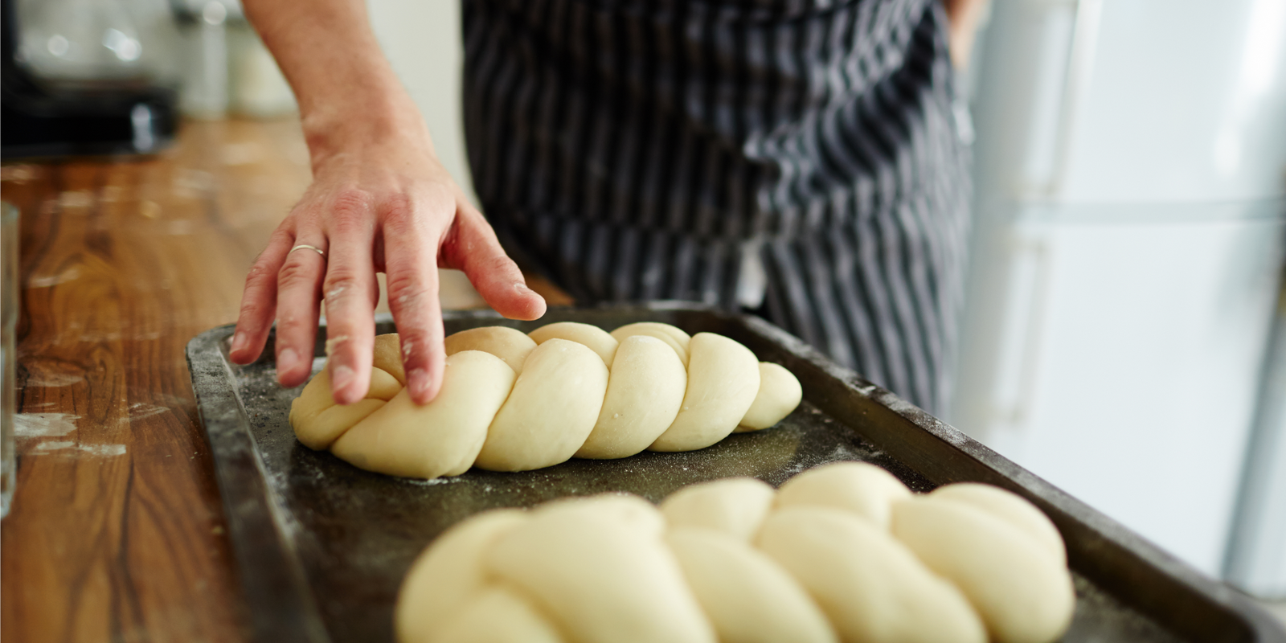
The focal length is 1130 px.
the braided dough loaf at (550, 399) camera depth: 63.1 cm
the braided dough loaf at (550, 399) overall length: 29.0 cm
